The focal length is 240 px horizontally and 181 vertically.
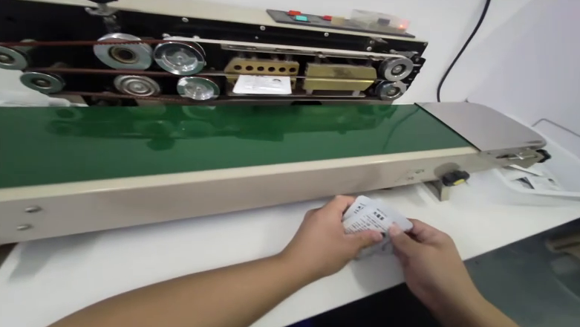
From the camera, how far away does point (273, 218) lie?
0.35 m

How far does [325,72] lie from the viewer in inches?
12.01

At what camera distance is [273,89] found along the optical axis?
266 millimetres

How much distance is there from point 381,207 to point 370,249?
0.234ft

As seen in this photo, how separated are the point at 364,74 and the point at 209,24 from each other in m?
0.23

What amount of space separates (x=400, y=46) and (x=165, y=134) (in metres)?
0.41

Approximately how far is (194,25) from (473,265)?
1.50m

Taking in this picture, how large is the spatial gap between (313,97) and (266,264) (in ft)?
0.94

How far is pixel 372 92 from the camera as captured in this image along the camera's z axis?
379 millimetres

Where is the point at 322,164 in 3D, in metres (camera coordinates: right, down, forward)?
(0.036, 0.001, 0.261)

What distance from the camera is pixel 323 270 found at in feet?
0.85

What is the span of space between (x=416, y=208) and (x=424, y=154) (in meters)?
0.18

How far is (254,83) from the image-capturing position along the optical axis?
0.892 ft

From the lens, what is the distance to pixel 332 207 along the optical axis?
287 mm

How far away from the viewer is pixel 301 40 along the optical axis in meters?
0.30

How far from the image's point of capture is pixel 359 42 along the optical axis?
0.31 metres

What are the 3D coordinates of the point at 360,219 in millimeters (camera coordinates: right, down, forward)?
(88, 89, 300)

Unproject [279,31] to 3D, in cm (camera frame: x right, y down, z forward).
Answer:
(-1.6, -23.3, 29.0)
